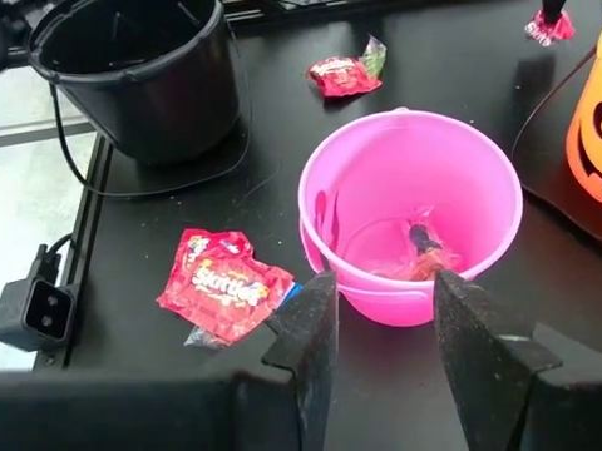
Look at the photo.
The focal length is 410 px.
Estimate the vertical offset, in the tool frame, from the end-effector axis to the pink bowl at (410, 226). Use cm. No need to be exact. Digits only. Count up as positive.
-8

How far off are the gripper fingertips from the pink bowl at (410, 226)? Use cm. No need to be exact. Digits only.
27

